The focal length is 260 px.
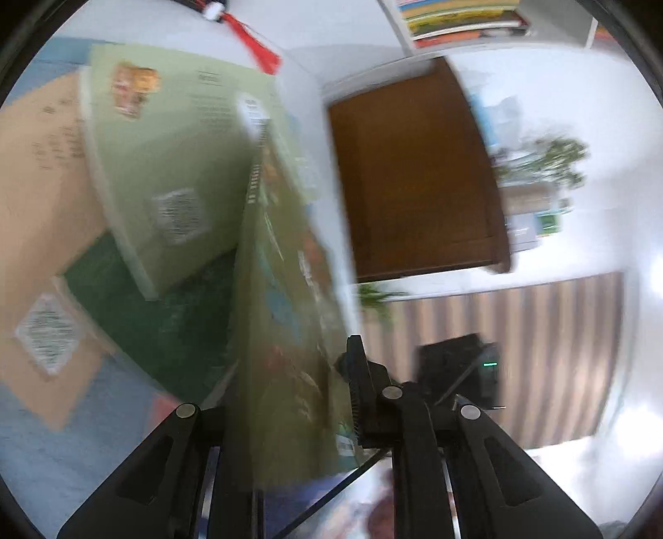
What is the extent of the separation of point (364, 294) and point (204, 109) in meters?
1.71

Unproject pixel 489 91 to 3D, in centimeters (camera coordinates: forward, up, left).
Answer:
(40.5, 42.3, -37.3)

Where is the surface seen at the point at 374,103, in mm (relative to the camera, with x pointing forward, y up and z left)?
(433, 335, -87)

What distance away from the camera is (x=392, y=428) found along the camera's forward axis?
0.223ft

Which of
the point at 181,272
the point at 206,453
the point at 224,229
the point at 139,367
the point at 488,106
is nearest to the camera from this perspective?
the point at 206,453

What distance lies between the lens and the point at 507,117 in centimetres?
39.1

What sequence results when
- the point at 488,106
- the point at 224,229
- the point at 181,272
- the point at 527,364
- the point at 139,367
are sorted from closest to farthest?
1. the point at 139,367
2. the point at 181,272
3. the point at 224,229
4. the point at 488,106
5. the point at 527,364

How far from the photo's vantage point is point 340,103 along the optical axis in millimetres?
471

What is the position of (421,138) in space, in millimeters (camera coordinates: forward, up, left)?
(391, 231, -160)

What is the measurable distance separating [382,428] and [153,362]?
128mm

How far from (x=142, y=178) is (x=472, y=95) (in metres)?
0.65

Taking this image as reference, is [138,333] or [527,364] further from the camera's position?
[527,364]

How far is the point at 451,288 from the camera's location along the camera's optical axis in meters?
1.53

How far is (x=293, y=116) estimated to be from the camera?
0.30 meters

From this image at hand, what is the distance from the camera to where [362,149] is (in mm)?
455

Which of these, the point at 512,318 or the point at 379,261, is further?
the point at 512,318

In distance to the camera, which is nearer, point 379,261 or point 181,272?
point 181,272

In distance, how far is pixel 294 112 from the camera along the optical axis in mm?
307

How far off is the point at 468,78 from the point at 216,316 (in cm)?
62.8

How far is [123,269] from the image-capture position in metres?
0.11

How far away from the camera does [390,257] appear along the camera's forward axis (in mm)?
441

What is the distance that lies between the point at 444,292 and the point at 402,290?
11.51 inches

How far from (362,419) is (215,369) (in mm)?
116
